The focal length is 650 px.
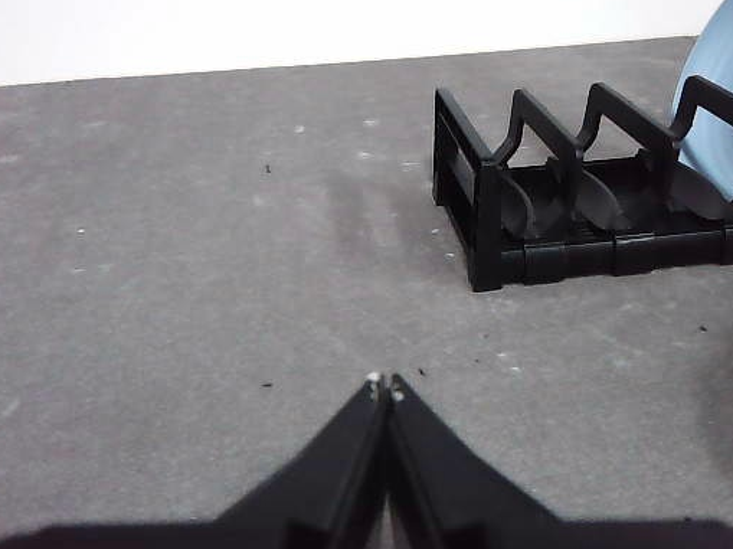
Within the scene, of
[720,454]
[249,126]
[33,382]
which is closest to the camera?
[720,454]

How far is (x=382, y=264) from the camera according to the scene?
390 mm

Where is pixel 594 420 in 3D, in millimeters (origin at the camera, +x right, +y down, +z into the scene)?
(98, 63, 281)

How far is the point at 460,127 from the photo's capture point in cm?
36.4

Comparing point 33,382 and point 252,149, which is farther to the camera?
point 252,149

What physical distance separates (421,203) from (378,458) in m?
0.35

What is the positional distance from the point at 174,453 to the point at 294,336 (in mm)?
86

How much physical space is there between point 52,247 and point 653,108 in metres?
0.51

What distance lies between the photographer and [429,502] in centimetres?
8.3

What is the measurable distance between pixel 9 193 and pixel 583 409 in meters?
0.42

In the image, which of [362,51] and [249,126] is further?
[362,51]

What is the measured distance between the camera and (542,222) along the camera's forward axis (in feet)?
1.26

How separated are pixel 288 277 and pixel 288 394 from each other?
0.318ft

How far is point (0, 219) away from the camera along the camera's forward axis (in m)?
0.45

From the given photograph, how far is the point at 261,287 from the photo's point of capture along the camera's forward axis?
0.37 meters

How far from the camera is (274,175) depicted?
19.64 inches

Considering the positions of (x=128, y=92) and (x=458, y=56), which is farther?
(x=458, y=56)

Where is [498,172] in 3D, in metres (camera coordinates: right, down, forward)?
(0.066, -0.051, 0.325)

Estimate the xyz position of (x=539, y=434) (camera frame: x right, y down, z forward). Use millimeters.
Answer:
(73, 67, 275)

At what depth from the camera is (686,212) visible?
15.68 inches

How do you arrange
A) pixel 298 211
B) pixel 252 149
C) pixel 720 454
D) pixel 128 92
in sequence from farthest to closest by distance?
pixel 128 92, pixel 252 149, pixel 298 211, pixel 720 454

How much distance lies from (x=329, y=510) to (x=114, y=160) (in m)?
0.50

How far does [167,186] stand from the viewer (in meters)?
0.49
